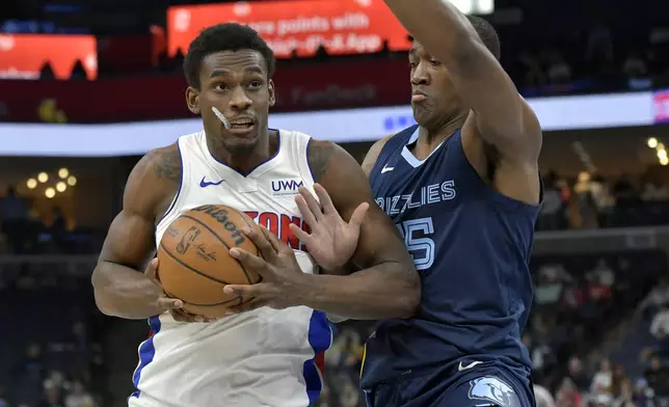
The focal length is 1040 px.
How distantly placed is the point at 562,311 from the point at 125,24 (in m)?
12.1

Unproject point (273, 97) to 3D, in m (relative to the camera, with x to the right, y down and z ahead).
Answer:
(-0.23, -0.40, 3.88)

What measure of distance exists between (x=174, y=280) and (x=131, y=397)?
2.74 ft

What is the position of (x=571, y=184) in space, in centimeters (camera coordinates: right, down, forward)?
(443, -36, 1936)

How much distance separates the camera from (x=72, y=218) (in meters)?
21.3

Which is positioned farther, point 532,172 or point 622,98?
point 622,98

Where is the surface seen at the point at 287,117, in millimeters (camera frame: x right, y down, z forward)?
(-794, -1441, 17453)

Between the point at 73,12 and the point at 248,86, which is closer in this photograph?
the point at 248,86

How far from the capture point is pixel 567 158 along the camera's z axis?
20016mm

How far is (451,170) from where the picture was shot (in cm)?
379

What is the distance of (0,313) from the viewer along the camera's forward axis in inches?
717

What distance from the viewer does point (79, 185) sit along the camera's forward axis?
21672 millimetres

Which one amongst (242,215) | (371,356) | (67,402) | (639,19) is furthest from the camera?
(639,19)

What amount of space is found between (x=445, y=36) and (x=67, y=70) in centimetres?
1890

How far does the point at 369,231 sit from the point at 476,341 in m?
0.54

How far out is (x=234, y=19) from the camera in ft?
67.5

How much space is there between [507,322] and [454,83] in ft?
3.00

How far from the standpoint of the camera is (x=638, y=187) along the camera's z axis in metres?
18.5

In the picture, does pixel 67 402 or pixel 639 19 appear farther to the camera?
pixel 639 19

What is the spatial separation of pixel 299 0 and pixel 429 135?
16.4 meters

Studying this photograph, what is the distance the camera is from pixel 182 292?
10.6 ft

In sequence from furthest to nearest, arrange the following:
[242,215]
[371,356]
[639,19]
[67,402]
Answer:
[639,19]
[67,402]
[371,356]
[242,215]

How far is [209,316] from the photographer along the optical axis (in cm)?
328
